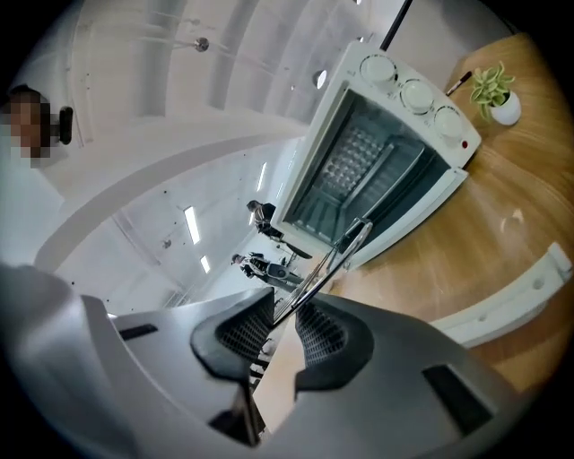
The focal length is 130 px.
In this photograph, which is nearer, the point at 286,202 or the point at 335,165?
the point at 286,202

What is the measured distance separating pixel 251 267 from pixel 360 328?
2768 millimetres

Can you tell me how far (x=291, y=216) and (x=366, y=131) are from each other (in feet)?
1.136

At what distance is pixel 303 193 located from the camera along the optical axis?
0.340m

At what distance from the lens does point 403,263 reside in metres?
0.197

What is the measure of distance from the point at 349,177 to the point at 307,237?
0.894 ft

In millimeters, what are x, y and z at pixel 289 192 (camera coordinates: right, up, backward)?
(6, 68, -277)

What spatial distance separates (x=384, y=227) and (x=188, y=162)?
153.4 centimetres

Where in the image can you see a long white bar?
[516,295]

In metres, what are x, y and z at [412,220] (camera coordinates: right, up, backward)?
(0.226, 0.007, -0.191)

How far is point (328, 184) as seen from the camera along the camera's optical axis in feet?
1.579

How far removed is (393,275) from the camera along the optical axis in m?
0.205

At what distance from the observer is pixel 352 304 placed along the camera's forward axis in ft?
0.234

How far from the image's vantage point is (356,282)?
29.9 centimetres

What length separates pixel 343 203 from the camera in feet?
1.609

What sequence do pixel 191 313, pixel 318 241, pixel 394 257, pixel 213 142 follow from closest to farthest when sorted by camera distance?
pixel 191 313 < pixel 394 257 < pixel 318 241 < pixel 213 142

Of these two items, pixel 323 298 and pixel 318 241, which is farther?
pixel 318 241

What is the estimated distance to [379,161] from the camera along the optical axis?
13.71 inches
